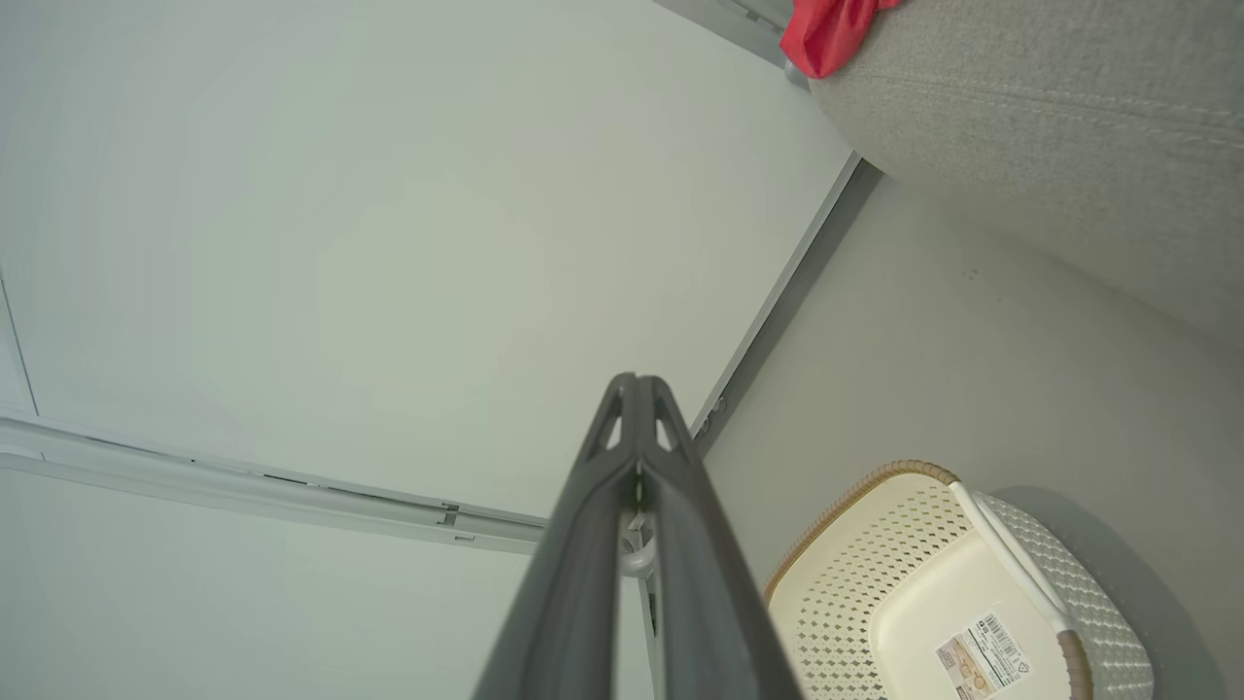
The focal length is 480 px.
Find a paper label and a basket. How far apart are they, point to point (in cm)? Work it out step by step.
Paper label: at (983, 659), depth ≈ 42.5 cm
Basket: at (935, 601), depth ≈ 48.1 cm
Difference across the image ≈ 2.9 cm
Depth difference = 48.1 - 42.5 = 5.6 cm
Total distance = sqrt(difference across the image^2 + depth difference^2) = sqrt(2.9^2 + 5.6^2) = 6.3 cm
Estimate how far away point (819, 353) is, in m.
0.771
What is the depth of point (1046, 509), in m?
0.419
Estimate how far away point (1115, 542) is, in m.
0.362
